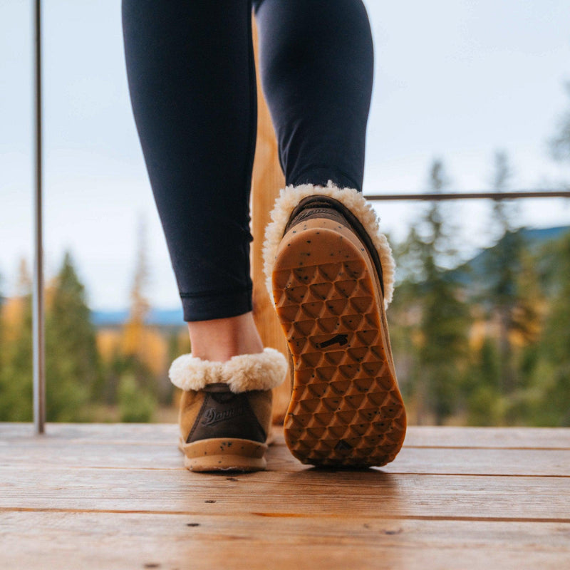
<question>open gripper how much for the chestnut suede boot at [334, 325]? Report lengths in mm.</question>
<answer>87</answer>
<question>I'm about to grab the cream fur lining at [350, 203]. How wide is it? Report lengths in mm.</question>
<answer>108</answer>
